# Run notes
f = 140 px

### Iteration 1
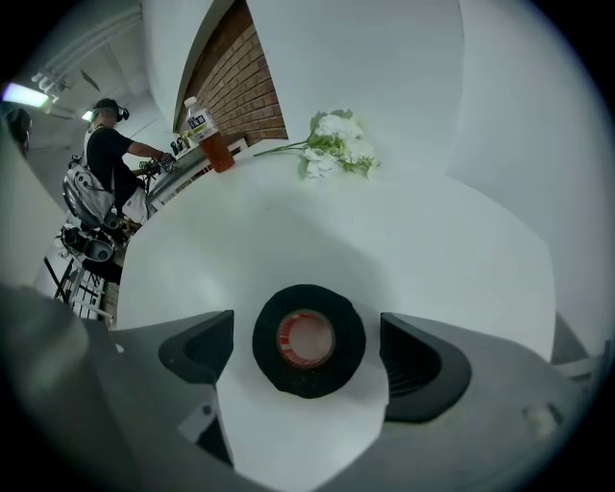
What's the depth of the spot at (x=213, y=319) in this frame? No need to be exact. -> 7 centimeters
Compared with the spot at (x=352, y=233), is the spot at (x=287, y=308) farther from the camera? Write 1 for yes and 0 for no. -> 0
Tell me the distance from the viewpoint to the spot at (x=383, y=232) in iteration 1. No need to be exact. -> 15 centimeters
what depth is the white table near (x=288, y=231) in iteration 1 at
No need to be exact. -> 18 centimeters

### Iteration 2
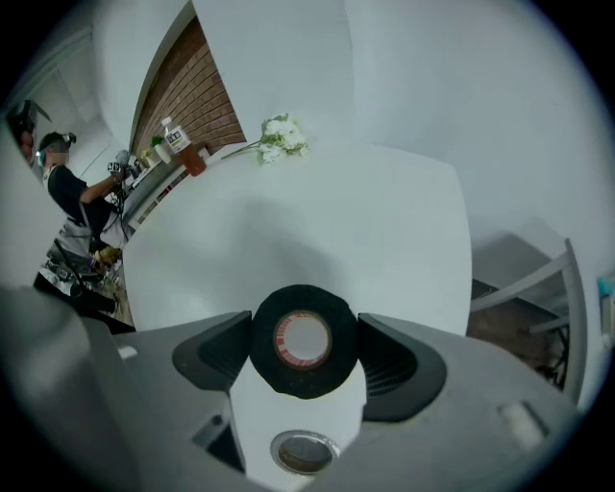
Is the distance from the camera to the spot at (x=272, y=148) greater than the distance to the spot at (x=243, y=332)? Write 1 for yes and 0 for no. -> 1
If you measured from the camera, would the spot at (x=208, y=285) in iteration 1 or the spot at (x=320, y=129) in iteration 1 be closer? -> the spot at (x=208, y=285) in iteration 1
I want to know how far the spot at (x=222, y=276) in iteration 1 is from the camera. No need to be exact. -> 16 centimeters
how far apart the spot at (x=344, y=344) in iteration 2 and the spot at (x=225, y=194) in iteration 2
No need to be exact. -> 34 centimeters
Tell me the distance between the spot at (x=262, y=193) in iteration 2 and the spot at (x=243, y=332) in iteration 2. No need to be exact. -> 24 centimeters
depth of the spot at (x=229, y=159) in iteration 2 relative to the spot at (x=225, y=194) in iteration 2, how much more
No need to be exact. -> 11 centimeters
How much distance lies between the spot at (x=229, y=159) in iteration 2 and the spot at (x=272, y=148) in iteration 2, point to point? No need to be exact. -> 20 centimeters
